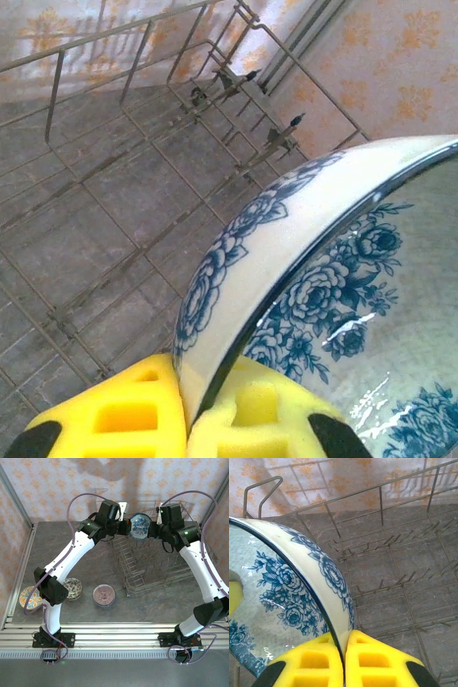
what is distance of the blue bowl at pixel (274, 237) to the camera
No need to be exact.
~69 millimeters
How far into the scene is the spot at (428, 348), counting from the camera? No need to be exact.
~142 millimeters
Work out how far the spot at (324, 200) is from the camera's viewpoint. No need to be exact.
~68 millimeters
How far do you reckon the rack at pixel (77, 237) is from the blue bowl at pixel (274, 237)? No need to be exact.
~385 millimeters
